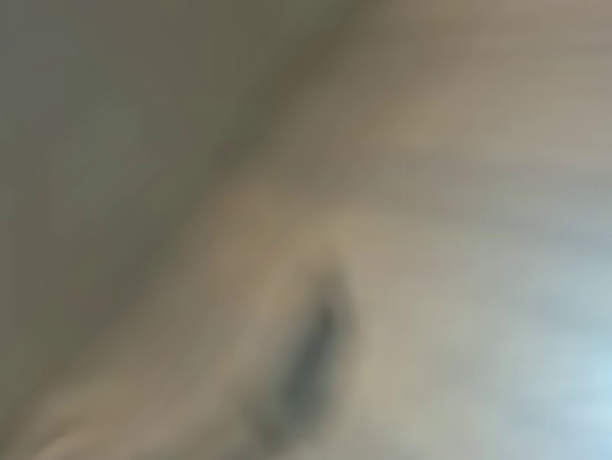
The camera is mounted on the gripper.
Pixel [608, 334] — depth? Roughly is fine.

Looking through the camera, pixel [608, 334] is about 14 in away.

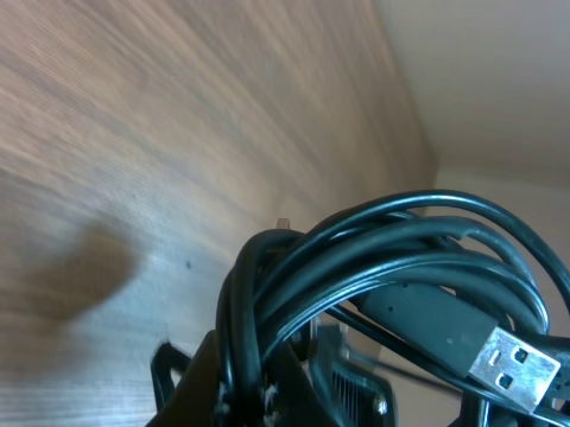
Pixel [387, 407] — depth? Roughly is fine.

Looking through the camera, pixel [387, 407] is about 8 in away.

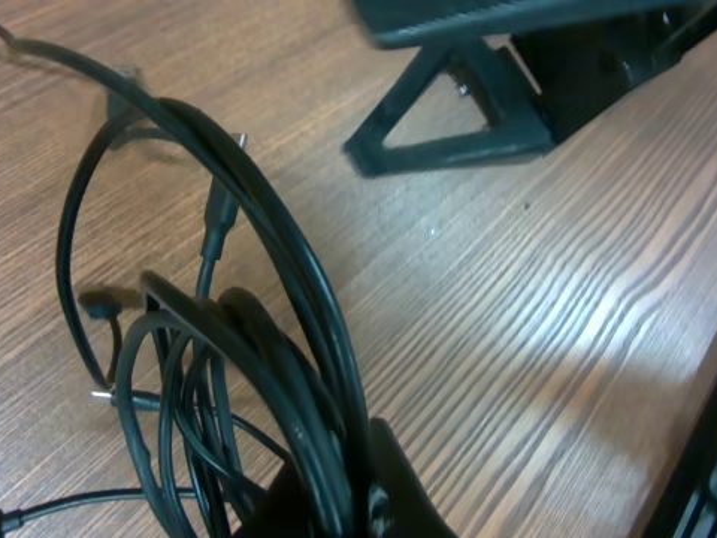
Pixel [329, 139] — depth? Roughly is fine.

Looking through the camera, pixel [329, 139] is about 12 in away.

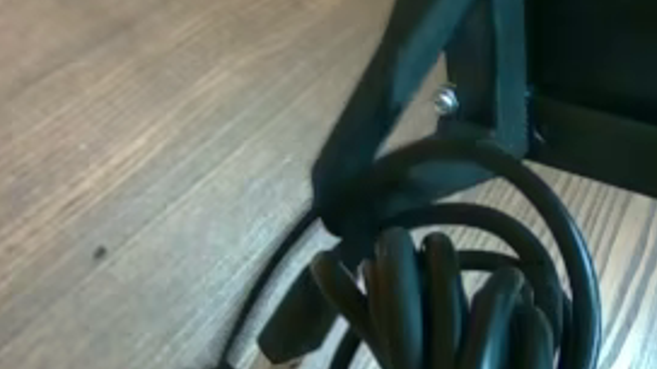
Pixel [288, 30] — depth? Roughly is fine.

Looking through the camera, pixel [288, 30] is about 17 in away.

